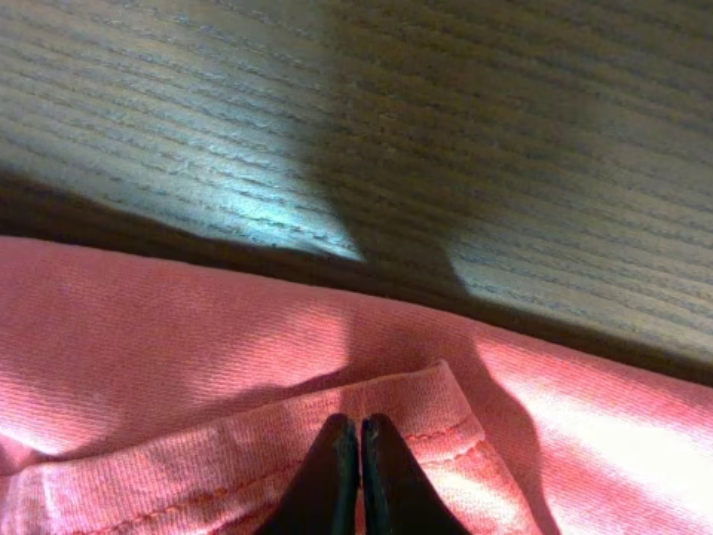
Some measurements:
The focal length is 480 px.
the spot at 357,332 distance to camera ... 10.3 cm
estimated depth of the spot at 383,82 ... 9.3 cm
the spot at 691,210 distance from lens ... 9.9 cm
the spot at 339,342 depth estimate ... 10.2 cm
